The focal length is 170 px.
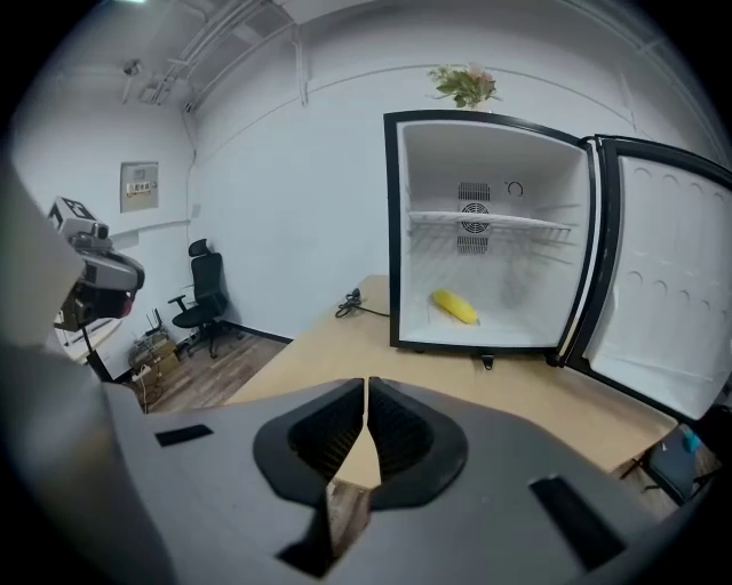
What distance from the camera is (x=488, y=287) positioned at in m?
0.465

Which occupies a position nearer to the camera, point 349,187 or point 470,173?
point 470,173

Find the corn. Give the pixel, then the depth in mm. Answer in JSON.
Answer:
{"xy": [456, 307], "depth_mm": 404}

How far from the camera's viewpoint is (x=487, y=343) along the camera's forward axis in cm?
31.7

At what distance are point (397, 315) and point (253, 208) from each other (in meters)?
1.548

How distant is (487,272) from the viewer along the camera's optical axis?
1.488ft

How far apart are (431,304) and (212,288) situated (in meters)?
2.181

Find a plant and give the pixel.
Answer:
[463,83]

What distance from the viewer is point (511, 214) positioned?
37.3 cm

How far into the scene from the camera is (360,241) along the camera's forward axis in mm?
1073

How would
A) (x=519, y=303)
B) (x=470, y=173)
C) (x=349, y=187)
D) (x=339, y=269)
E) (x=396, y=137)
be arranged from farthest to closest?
(x=339, y=269) > (x=349, y=187) > (x=519, y=303) > (x=470, y=173) > (x=396, y=137)

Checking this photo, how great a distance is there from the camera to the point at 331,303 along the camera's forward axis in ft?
4.266

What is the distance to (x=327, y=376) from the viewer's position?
1.105 ft

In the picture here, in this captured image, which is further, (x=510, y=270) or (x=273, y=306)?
(x=273, y=306)

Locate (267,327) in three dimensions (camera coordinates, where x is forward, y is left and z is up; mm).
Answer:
(1659, 1059, -376)

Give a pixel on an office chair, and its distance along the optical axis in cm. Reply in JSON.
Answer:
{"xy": [207, 301], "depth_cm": 145.5}

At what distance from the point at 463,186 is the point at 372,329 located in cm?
47.8

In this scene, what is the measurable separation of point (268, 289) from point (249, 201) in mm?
799

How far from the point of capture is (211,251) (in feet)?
5.140

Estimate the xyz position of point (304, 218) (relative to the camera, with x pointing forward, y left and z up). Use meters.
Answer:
(1.132, 0.443, 0.518)
